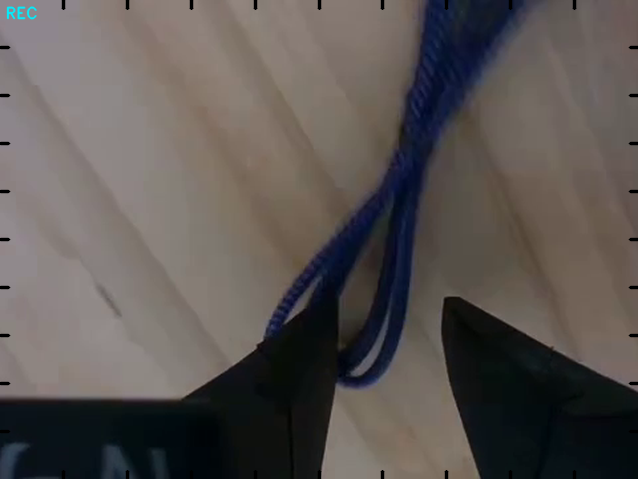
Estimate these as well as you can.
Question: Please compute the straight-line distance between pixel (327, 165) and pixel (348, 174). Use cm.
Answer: Approximately 0.6 centimeters

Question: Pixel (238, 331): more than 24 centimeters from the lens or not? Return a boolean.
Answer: False

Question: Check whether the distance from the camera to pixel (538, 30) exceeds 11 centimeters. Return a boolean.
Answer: False

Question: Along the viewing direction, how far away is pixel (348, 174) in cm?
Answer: Approximately 10.3 centimeters

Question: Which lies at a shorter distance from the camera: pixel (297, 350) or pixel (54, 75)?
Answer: Pixel (297, 350)

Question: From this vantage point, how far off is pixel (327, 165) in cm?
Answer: Approximately 10.4 centimeters

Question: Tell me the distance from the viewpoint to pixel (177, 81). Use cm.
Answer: Approximately 10.7 centimeters

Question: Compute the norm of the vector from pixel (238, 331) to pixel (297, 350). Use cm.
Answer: Approximately 5.2 centimeters

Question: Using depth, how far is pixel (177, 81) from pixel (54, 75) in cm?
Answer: Approximately 3.3 centimeters

